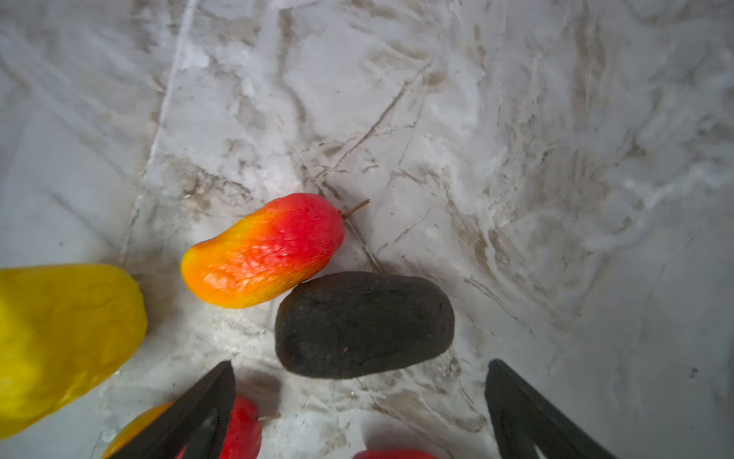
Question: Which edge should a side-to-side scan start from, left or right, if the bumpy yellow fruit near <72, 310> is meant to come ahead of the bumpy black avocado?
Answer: left

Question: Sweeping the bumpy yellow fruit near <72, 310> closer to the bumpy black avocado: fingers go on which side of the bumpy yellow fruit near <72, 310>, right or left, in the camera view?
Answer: left

